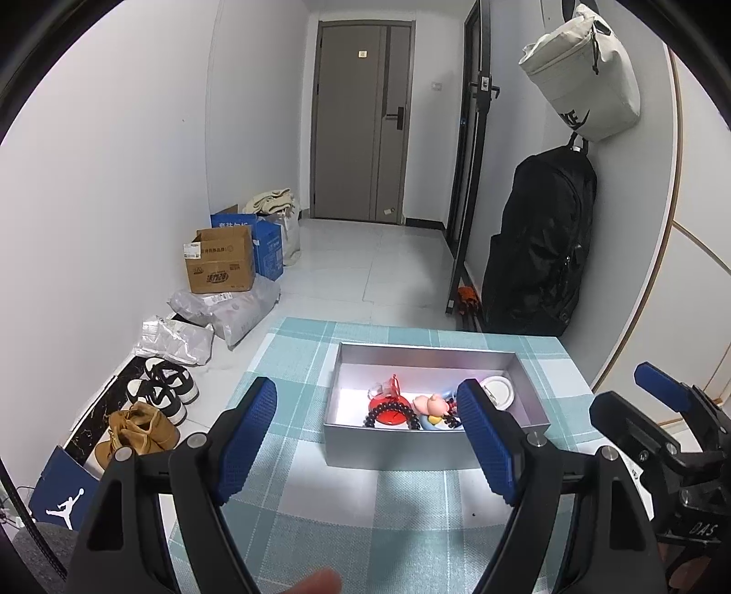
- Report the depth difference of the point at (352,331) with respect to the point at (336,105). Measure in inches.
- About -60.3in.
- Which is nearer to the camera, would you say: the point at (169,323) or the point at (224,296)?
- The point at (169,323).
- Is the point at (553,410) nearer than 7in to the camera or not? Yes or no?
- No.
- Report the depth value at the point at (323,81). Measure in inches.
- About 70.3in.
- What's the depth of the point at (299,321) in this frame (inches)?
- About 15.3in.
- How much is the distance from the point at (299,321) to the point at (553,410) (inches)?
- About 13.8in.
